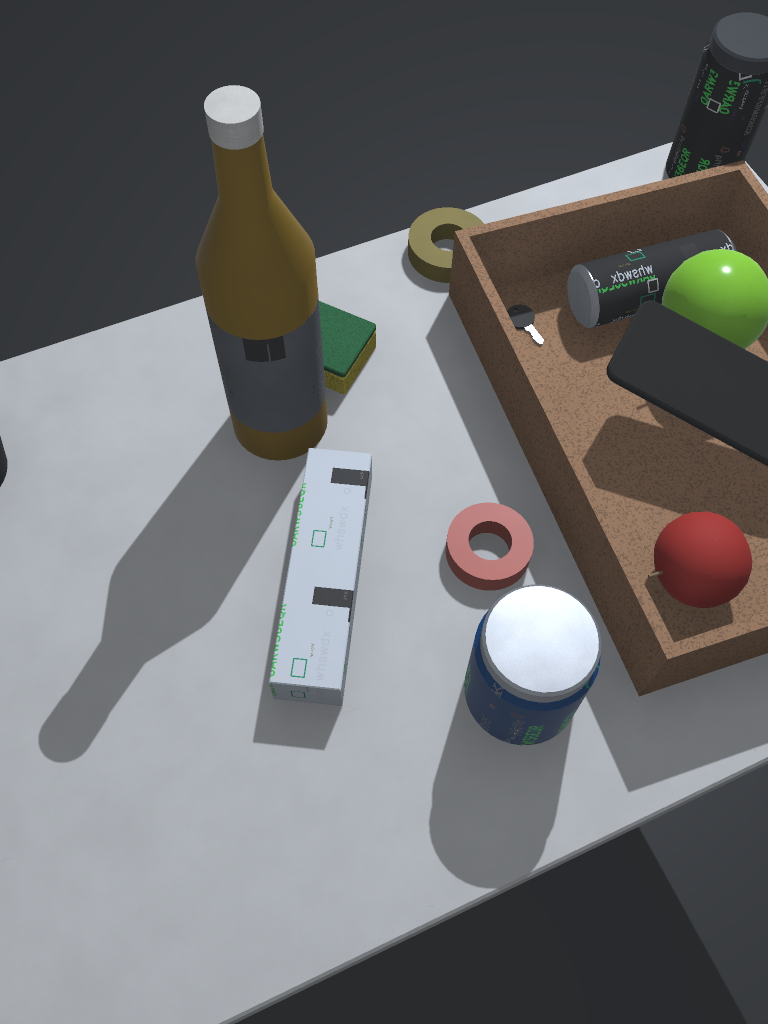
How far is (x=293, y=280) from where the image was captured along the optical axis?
60.4 cm

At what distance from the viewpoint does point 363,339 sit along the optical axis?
2.580ft

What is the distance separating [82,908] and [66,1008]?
0.056m

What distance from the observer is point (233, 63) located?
6.764 ft

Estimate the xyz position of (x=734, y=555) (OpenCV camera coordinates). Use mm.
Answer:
(236, 29, 656)

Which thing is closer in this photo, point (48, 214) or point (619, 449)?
point (619, 449)

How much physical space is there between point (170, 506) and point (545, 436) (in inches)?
11.32

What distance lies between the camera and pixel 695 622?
0.701m

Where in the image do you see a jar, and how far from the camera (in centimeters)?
(724,97), 80.9 centimeters

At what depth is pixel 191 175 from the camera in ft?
6.246

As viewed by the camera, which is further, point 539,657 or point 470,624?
point 470,624

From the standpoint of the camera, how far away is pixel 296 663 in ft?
2.130

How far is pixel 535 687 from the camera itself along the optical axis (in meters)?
0.573

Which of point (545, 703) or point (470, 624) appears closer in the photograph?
point (545, 703)

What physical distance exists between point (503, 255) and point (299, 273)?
0.265m

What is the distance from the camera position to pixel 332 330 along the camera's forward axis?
79.0cm

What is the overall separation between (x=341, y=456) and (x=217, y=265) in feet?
0.606

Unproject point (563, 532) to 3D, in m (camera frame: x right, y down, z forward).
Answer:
(0.135, 0.015, 0.734)
